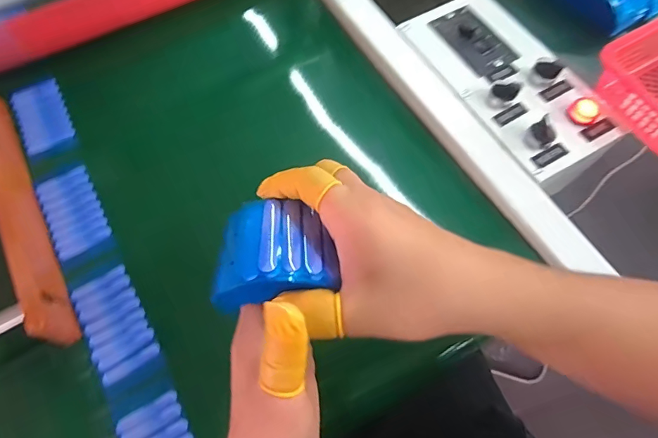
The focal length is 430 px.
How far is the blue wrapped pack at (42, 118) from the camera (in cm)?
50.2
